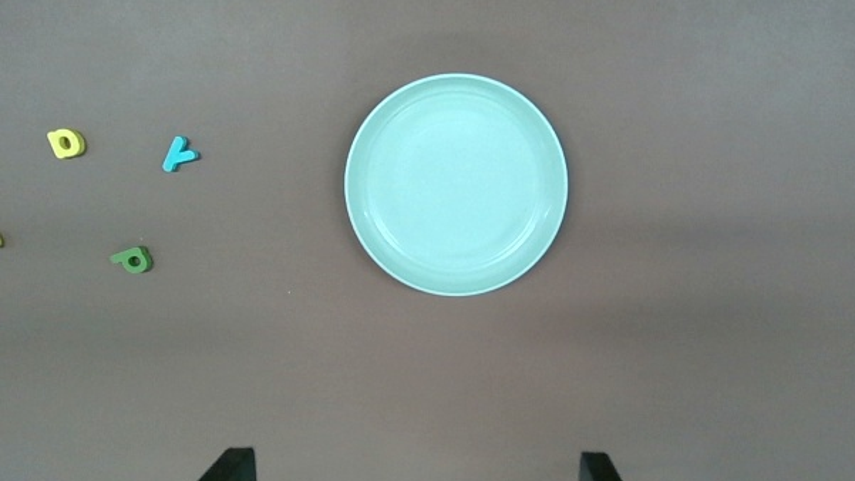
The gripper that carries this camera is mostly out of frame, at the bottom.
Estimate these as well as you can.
Is the fingertip distance to the blue plate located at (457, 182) shorter than 0.7 m? Yes.
